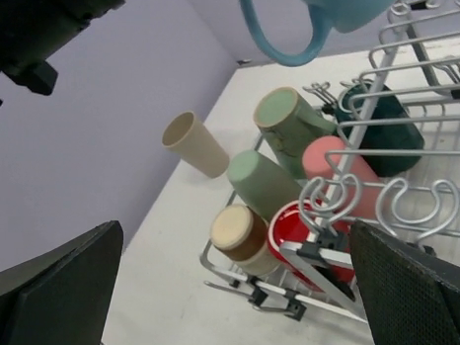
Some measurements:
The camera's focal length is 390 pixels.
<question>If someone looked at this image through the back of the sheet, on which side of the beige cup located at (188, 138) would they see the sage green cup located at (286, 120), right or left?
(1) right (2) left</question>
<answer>2</answer>
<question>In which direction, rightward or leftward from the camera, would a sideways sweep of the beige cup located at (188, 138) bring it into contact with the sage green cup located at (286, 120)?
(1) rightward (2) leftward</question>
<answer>1</answer>
